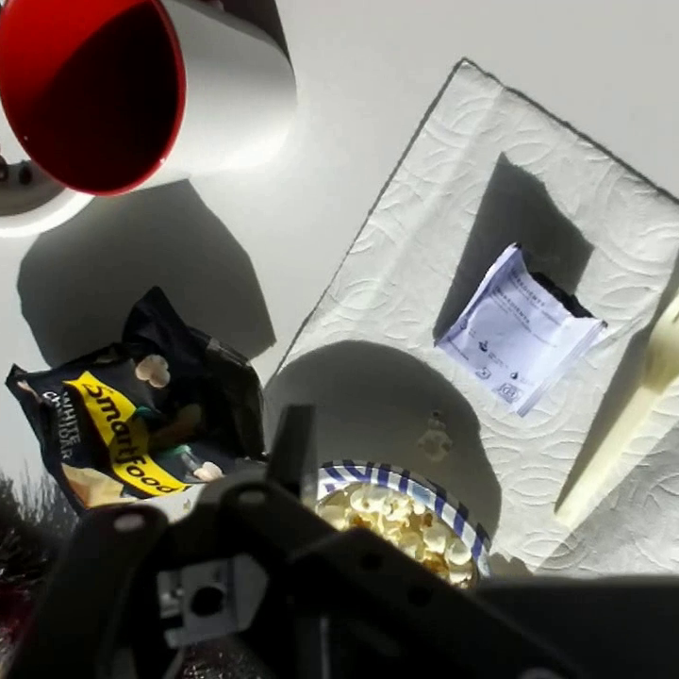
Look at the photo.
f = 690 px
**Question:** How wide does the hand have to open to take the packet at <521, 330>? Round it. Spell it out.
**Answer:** six centimetres

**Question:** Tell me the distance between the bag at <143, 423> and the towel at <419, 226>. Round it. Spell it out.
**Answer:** nineteen centimetres

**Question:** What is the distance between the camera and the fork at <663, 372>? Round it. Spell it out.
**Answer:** thirty-four centimetres

